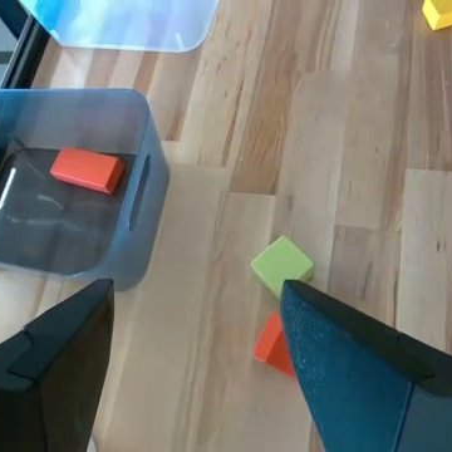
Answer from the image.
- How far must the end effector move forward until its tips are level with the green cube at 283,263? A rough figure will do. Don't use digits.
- fifteen centimetres
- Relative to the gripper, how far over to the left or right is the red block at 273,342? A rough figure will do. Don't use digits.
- six centimetres to the right
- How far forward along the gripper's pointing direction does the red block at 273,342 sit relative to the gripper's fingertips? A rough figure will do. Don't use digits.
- twelve centimetres
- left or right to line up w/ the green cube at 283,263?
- right
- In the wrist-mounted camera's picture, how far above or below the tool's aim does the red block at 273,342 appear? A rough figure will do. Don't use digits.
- ten centimetres down
